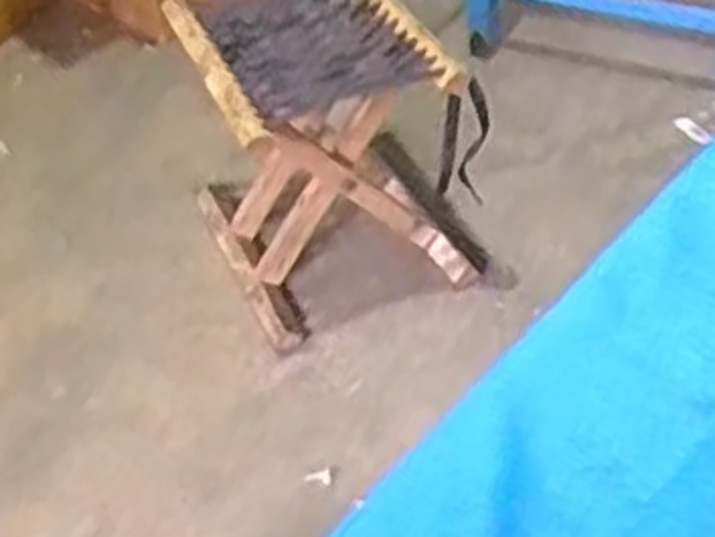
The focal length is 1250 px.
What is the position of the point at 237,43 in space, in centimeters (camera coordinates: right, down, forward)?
(-13.8, -26.0, 145.0)

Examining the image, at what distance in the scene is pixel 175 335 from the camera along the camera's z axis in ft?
4.956

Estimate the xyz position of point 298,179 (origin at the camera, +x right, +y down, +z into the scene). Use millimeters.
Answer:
(-74, -113, 1583)

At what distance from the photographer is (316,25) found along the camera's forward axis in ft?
4.832

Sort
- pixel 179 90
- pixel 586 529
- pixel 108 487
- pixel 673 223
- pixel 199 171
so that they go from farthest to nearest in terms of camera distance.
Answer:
pixel 179 90
pixel 199 171
pixel 108 487
pixel 673 223
pixel 586 529

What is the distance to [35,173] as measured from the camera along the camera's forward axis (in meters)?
1.825

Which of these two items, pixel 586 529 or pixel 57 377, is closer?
pixel 586 529

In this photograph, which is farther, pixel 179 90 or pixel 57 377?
pixel 179 90

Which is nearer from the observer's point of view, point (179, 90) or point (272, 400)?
point (272, 400)

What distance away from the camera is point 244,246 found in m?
1.591

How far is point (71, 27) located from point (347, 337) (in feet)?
2.855

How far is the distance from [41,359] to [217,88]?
16.04 inches

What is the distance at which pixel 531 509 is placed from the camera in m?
0.485

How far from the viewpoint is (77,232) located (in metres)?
1.709

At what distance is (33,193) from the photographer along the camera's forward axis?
177.1cm

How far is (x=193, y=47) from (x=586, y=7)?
0.754 metres

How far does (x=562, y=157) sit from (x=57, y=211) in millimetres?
701

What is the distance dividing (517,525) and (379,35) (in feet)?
3.496

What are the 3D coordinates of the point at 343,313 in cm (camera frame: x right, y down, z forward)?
(-1.8, 5.6, 156.8)

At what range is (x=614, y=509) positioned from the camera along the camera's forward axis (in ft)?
1.590

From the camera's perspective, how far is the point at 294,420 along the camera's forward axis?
138.7cm

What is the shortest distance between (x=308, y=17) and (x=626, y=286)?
96.4 centimetres

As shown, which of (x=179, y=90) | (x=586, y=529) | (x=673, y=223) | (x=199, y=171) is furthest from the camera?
(x=179, y=90)
